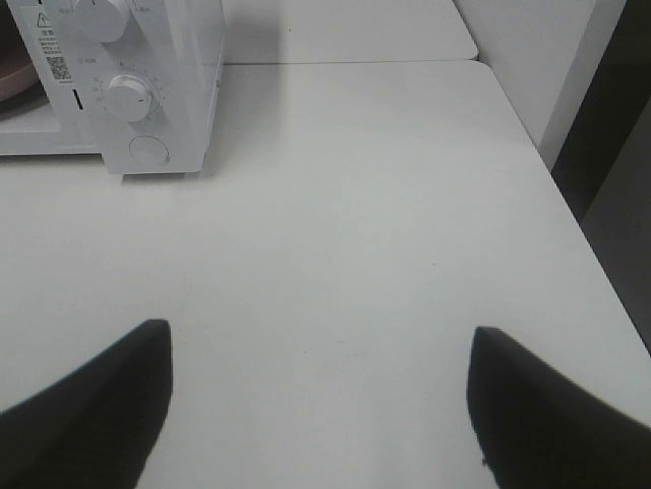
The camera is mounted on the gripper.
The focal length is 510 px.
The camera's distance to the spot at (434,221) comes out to 0.486 meters.
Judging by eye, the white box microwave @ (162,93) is 0.440 meters from the camera.
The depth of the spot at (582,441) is 0.078 meters.
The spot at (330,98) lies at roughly 0.633 meters from the camera.
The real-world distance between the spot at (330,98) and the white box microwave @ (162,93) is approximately 0.245 meters.
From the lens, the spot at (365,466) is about 0.332 meters away.
